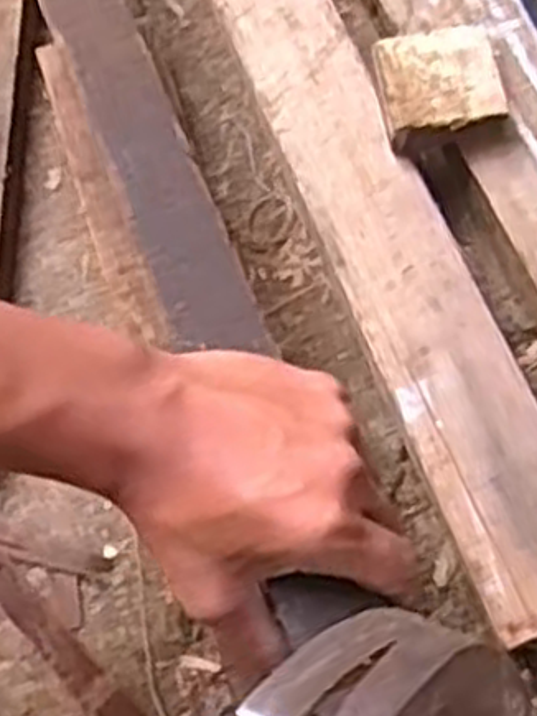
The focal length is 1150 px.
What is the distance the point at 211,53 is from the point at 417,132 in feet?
0.483

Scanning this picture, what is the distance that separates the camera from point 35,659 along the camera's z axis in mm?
531

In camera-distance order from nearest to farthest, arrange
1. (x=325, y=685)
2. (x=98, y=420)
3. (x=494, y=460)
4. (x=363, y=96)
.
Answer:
(x=325, y=685)
(x=98, y=420)
(x=494, y=460)
(x=363, y=96)

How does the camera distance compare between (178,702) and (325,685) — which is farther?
(178,702)

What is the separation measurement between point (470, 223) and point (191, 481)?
0.782ft

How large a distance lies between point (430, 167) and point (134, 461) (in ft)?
0.823

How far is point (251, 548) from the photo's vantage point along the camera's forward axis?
1.316ft

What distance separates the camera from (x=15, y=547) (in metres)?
0.546

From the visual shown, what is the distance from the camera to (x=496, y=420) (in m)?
0.507

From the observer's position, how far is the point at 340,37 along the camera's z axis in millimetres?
578

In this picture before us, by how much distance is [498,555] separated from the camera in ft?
1.607

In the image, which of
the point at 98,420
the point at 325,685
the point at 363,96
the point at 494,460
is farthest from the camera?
the point at 363,96

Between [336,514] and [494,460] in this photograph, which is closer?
[336,514]

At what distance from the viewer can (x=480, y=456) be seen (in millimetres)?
503

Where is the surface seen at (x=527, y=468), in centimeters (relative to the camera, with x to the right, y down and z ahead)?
(11.3, 4.8, 49.7)

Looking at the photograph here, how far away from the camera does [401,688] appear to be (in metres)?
0.284

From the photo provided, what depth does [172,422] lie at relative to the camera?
0.405m

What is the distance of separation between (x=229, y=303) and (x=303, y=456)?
3.54 inches

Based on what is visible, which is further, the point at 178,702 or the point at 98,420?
the point at 178,702

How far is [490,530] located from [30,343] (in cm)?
21.9

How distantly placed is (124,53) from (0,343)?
0.182 m

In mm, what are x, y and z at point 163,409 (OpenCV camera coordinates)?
(-36, 17, 405)

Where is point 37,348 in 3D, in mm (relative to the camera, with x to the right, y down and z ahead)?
(-75, -4, 386)
